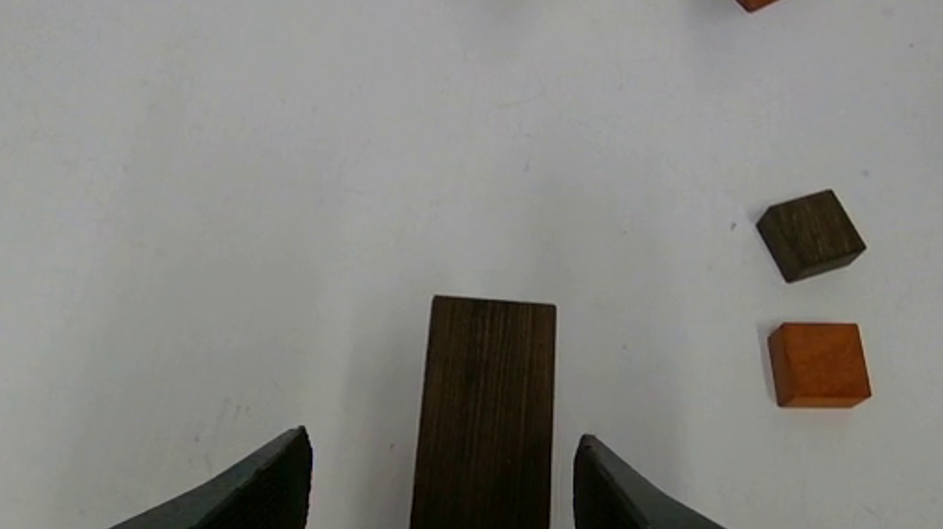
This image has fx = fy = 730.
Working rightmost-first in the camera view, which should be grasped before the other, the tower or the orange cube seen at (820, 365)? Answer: the orange cube
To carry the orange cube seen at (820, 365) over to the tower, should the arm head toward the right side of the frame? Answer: no
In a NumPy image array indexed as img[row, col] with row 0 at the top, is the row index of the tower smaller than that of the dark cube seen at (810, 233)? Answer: no
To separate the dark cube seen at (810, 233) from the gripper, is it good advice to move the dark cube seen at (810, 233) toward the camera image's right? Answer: yes
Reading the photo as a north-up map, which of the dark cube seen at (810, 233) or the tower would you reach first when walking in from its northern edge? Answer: the dark cube
